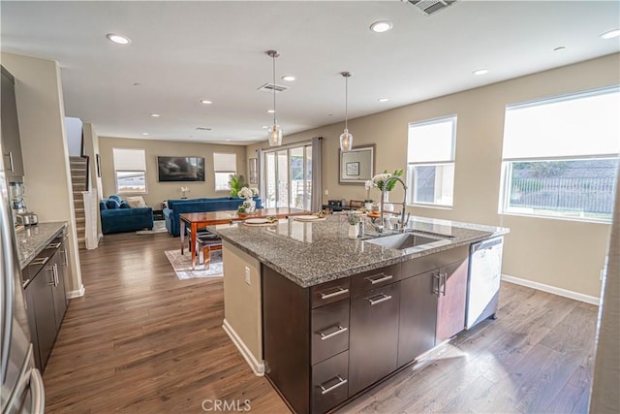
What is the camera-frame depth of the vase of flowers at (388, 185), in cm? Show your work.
Opposite edges: (375, 174), (391, 206)
Physical size across the view: about 33.0 cm
Size in pixels = sqrt((391 - 375)^2 + (206 - 174)^2) = 36 px
Focal length: about 280 px
Distance from the camera = focal length * physical size / size in pixels = 280 * 33.0 / 36 = 256.7 cm
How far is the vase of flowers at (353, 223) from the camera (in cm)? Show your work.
Opposite edges: (353, 211), (353, 238)
Physical size across the view: about 21.1 cm
Size in pixels = 238 - 211 = 27 px
Distance from the camera = focal length * physical size / size in pixels = 280 * 21.1 / 27 = 218.8 cm
